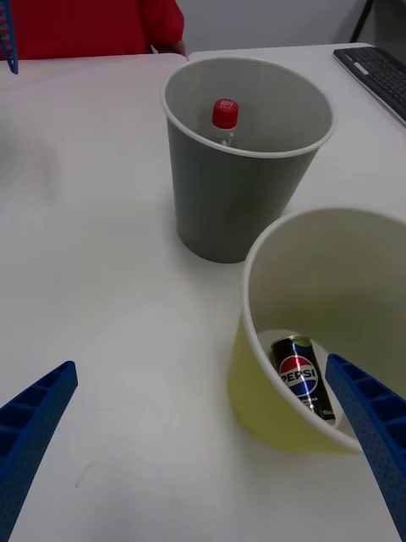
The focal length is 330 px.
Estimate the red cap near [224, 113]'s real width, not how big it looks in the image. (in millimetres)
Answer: about 29 mm
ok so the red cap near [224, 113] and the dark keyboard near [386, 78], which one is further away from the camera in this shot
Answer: the dark keyboard
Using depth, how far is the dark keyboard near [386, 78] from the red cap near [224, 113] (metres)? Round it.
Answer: about 0.77 m
